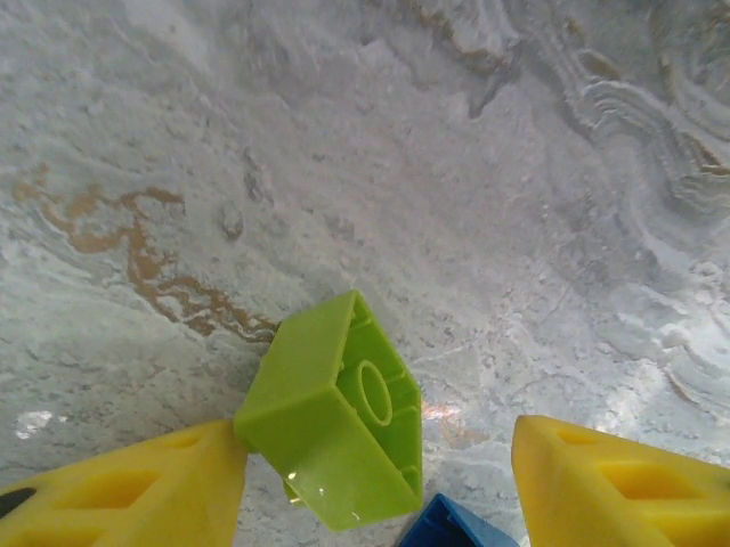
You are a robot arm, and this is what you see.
In its own camera frame, must the tool tip rise or drop to point straight at the yellow-green brick? Format: JSON
Answer:
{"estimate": "up"}
Could you tell me how far to the left or right the yellow-green brick is from the fingers, in cm? Format: JSON Positive means right.
Answer:
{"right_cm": -0.7}
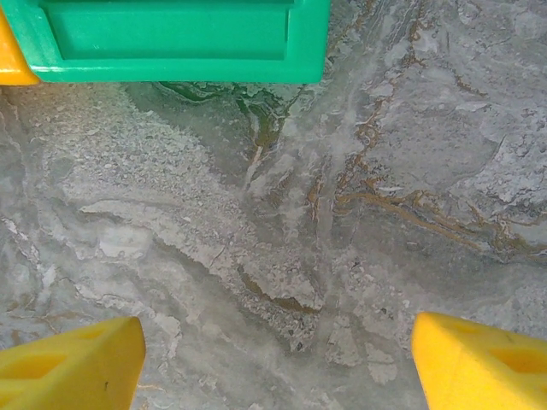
In its own camera frame, must the tool tip rise or drop to point straight at the green bin at pixel (175, 38)? Format: JSON
Answer:
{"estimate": "up"}
Could you tell me how far to the left or right the green bin at pixel (175, 38) is from the fingers, in cm? Format: JSON Count right as positive.
Answer:
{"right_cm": -4.0}
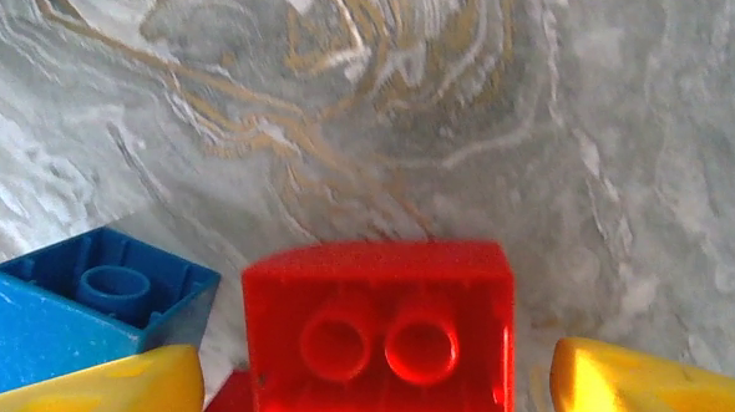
Could you tell me how far to the left or right the red brick at pixel (383, 381) is from the fingers, in cm? Format: JSON Positive means right.
Answer:
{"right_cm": 0.1}
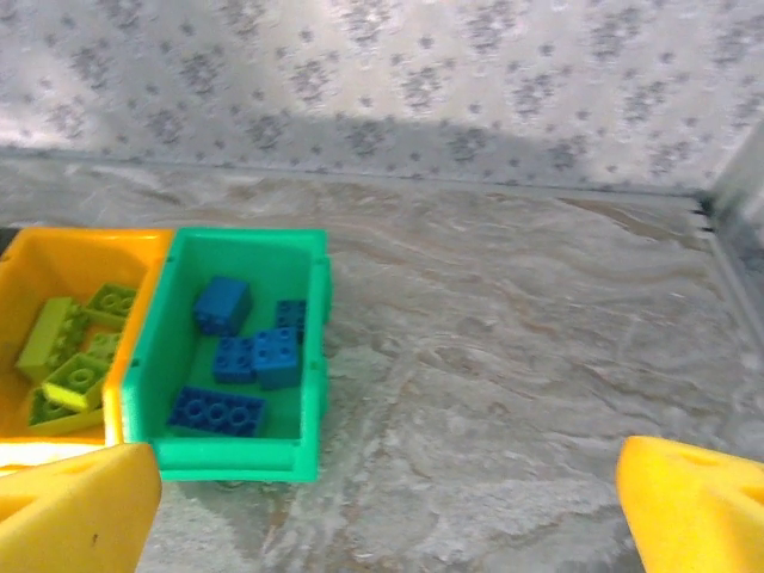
Could you tell me how far to the left or right the orange-yellow bin at pixel (84, 242) is from the fingers, in cm? Format: JSON Use signs: + is right.
Answer:
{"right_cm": -23.7}
